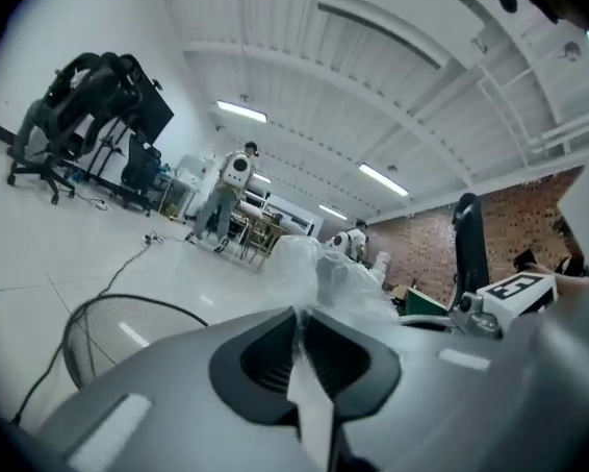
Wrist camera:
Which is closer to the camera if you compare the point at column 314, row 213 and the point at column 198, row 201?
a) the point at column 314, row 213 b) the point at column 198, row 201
b
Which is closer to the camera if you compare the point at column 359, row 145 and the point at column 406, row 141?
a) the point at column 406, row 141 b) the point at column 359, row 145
a
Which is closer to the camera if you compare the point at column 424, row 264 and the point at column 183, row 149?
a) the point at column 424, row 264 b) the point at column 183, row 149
a
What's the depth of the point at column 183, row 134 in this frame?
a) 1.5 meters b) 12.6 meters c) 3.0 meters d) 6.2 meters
c
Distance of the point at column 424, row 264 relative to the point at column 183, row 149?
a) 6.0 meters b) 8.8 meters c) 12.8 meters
a
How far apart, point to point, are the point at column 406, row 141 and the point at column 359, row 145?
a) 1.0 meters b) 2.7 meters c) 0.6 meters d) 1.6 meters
a
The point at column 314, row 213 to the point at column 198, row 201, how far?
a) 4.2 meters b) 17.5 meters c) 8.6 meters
a
